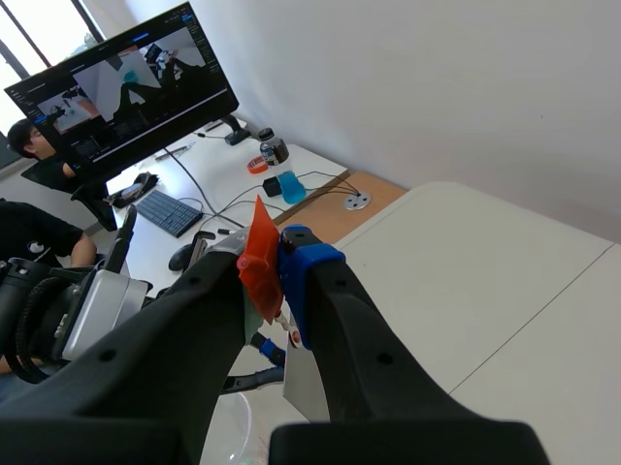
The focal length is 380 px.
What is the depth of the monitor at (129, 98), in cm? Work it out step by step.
Real size: about 59.5 cm
Endpoints: (46, 139), (215, 57)
Size in pixels = sqrt((215 - 46)^2 + (139 - 57)^2) = 188 px
Distance = focal length * real size / size in pixels = 380 * 59.5 / 188 = 120.3 cm
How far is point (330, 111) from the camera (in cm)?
107.0
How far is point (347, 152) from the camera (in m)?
1.12
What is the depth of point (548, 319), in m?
0.39
